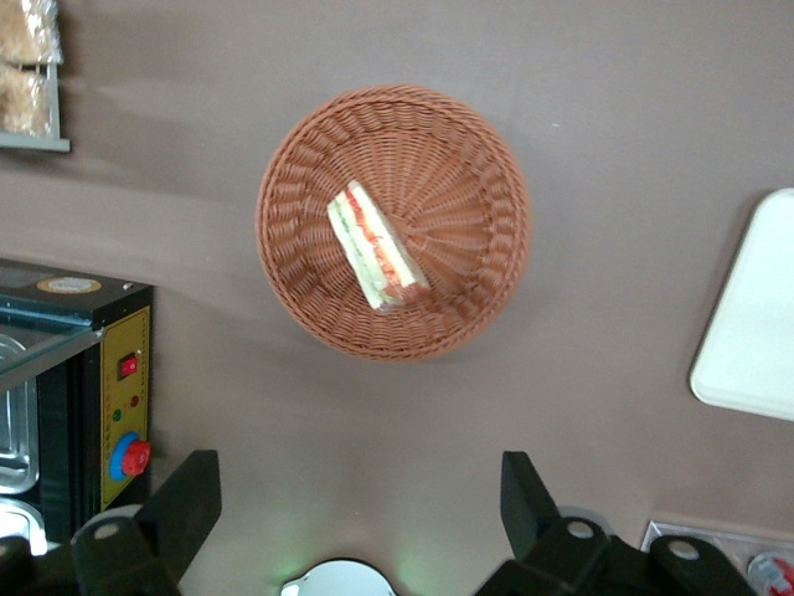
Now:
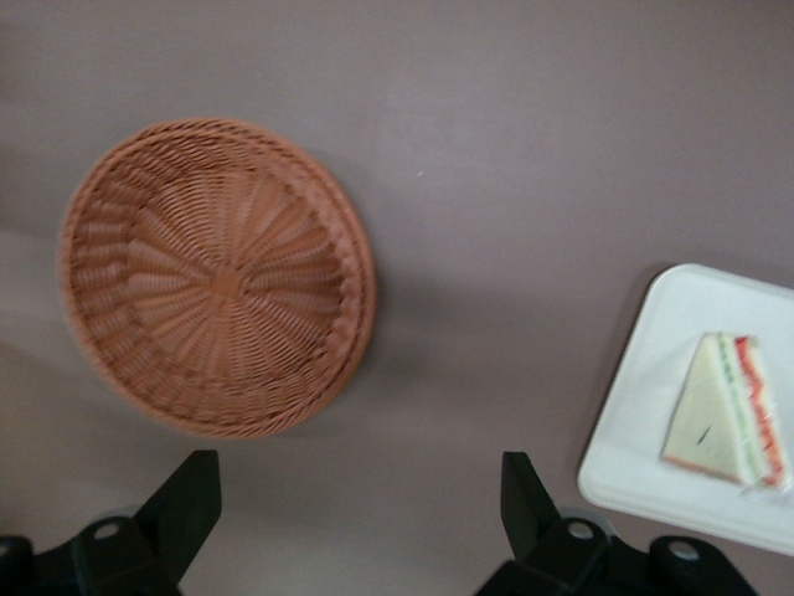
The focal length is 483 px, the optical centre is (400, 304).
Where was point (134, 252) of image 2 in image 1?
[308, 208]
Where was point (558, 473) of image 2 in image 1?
[672, 379]
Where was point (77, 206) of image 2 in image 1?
[274, 169]
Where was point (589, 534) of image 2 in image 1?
on the gripper
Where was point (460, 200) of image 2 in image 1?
[591, 145]
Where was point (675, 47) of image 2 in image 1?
out of view
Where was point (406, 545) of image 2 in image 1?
[539, 450]
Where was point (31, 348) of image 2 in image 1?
[215, 299]
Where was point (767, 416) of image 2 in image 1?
out of view
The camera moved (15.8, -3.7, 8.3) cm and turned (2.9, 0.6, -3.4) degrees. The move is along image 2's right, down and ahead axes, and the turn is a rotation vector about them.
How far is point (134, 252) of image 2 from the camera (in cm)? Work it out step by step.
Match in image 1: (308, 208)
Lens distortion: small
Without the rotation = (308, 208) rotated by (-2.9, -0.6, 3.4) degrees = (309, 228)
Shift in x = 309 − 134 = 175 px
Pixels from centre = 309 − 400 = -91 px
Depth = (focal length × move right − pixels from centre × move ahead) ÷ shift = (483 × 15.8 − (-91) × 8.3) ÷ 175 = (7631.4 − (-755.3)) ÷ 175 = 8386.7 ÷ 175 = 47.9 cm
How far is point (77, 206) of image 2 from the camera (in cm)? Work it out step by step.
Match in image 1: (274, 169)
Lens distortion: small
Without the rotation = (274, 169) rotated by (-2.9, -0.6, 3.4) degrees = (278, 187)
Shift in x = 278 − 77 = 201 px
Pixels from centre = 278 − 400 = -122 px
Depth = (focal length × move right − pixels from centre × move ahead) ÷ shift = (483 × 15.8 − (-122) × 8.3) ÷ 201 = (7631.4 − (-1012.6)) ÷ 201 = 8644 ÷ 201 = 43.0 cm
